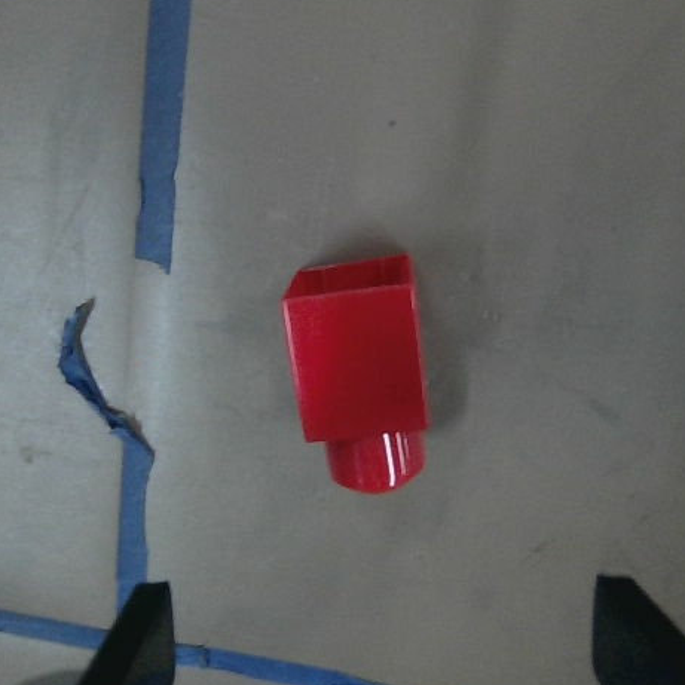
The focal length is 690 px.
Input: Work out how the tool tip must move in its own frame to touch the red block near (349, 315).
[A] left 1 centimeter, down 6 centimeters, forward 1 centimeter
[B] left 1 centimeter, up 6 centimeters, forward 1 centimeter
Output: B
